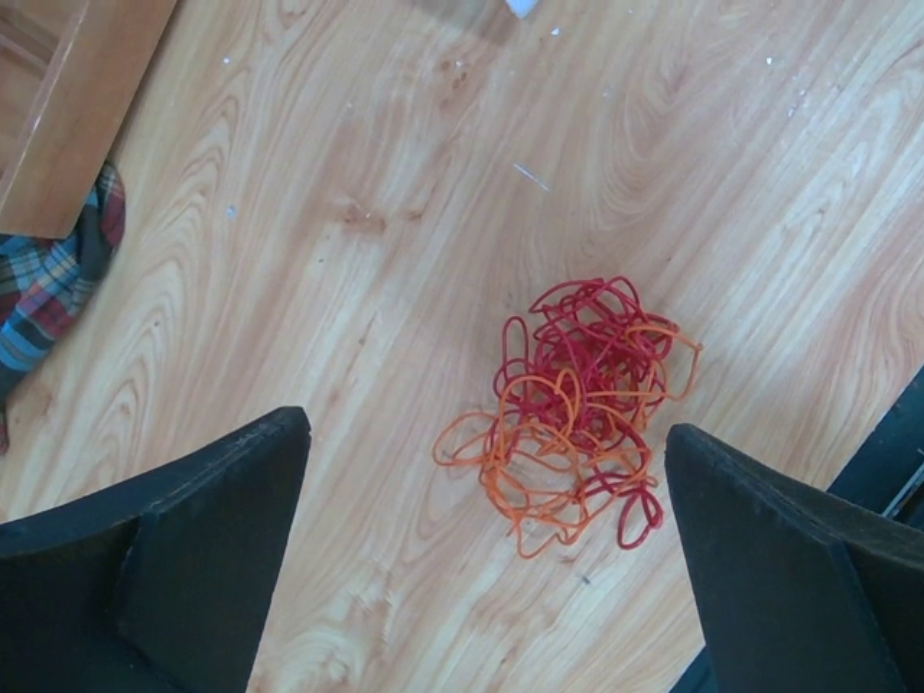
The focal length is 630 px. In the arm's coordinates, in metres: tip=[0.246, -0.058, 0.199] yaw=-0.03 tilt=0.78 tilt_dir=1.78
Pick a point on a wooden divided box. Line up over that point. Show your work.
Wooden divided box: at (2, 78)
Going straight down, the gripper lands at: (568, 350)
Gap right in the picture ~ -0.330 m
Gap up in the picture ~ 0.147 m
Picture right, in the arm's axes = (cos(yaw), sin(yaw)) = (cos(-0.03), sin(-0.03)) = (1.000, -0.030)
Picture up, in the arm's axes = (-sin(yaw), cos(yaw)) = (0.030, 1.000)
Move = gap right * picture right + gap up * picture up = -0.330 * (1.000, -0.030) + 0.147 * (0.030, 1.000) = (-0.326, 0.157) m
New position = tip + move = (0.246, -0.058) + (-0.326, 0.157) = (-0.080, 0.099) m
Length of the move = sqrt((-0.326)**2 + 0.157**2) = 0.362 m
Lined up before the move (within 0.02 m)? 0.362 >= 0.02, so no
